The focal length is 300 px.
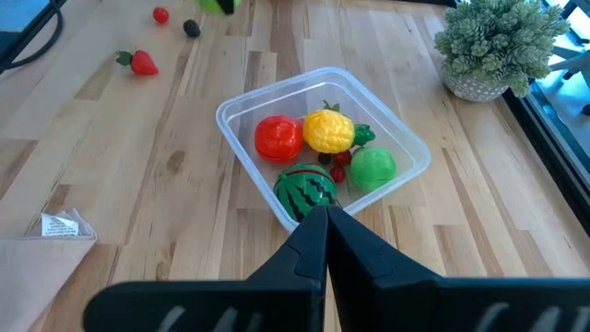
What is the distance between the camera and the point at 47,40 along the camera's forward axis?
47.2cm

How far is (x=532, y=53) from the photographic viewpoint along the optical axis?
1.223 ft

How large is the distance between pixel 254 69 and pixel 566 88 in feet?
11.412

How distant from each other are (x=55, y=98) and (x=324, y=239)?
0.477 meters

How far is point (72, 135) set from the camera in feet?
1.199

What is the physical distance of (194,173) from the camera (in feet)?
1.153

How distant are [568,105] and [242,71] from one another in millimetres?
3276

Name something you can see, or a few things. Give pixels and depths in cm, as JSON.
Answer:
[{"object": "table", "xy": [166, 184], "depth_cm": 33.8}, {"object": "tupperware", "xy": [241, 110], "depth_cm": 34.1}]

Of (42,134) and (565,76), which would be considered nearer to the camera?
(42,134)

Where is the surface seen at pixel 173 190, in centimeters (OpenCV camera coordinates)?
(-13.9, 2.5, 33.5)

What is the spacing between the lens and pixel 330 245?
8.7 centimetres

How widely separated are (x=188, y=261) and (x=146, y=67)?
30.0cm

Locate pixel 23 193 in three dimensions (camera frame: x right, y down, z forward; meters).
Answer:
(-0.290, 0.027, 0.313)

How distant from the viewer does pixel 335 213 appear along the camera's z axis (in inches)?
3.80

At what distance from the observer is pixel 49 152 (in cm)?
34.6

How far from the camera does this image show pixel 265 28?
56.2 cm

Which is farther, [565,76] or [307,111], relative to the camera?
[565,76]

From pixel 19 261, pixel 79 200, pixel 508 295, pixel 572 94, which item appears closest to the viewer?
pixel 508 295
